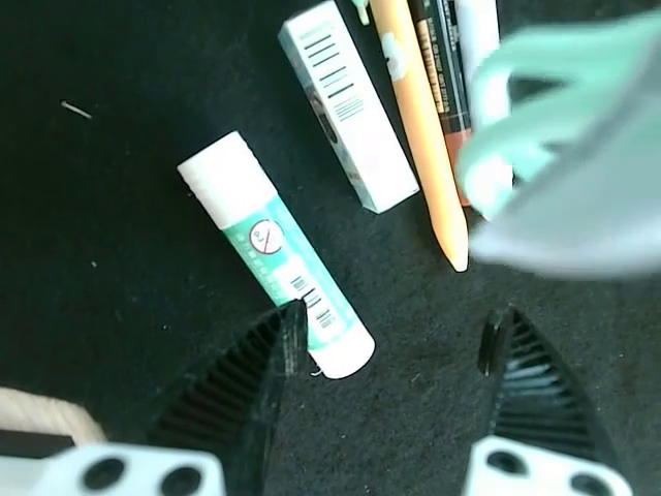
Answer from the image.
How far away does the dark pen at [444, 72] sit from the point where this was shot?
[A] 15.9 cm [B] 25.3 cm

A

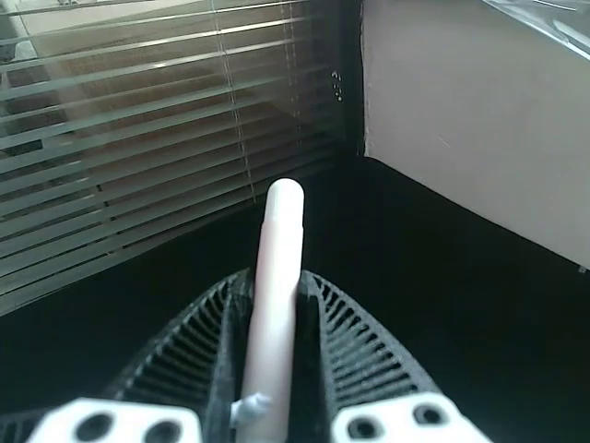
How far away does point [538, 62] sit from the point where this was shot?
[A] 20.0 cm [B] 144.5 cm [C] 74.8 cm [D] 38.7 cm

D

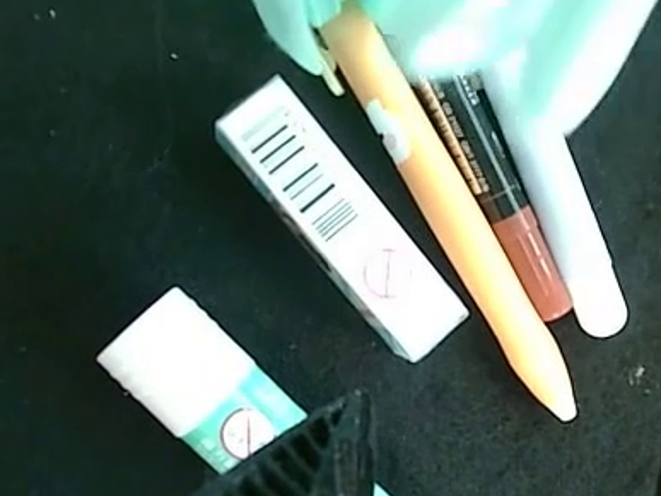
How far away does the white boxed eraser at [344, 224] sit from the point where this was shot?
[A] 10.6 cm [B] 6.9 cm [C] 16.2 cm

C

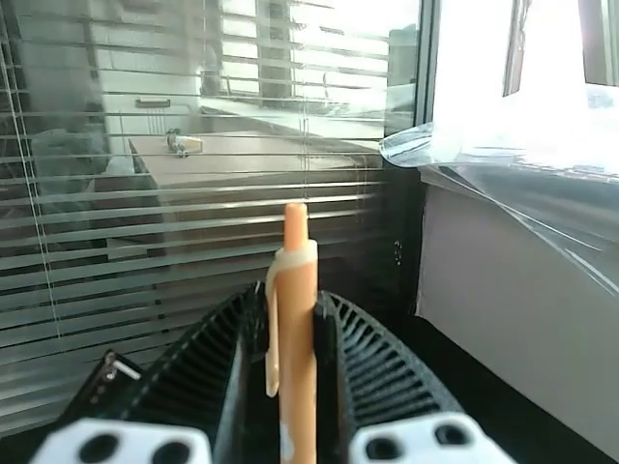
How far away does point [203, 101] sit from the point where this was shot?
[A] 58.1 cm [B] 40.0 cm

A

